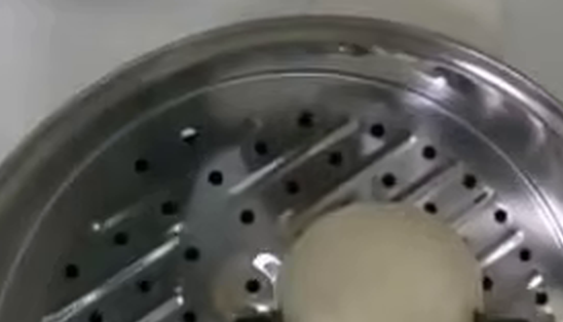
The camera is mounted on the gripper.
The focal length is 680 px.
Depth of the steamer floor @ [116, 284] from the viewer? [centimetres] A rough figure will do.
Somewhere near 30cm.
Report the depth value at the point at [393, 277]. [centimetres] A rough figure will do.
It's roughly 23cm from the lens.
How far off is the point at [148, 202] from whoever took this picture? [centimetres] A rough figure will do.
I'd say 31cm.
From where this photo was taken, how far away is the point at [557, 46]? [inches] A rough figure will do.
It's roughly 20in from the lens.
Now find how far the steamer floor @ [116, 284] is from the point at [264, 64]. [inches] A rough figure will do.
~5in
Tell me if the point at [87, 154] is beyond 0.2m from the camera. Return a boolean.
true
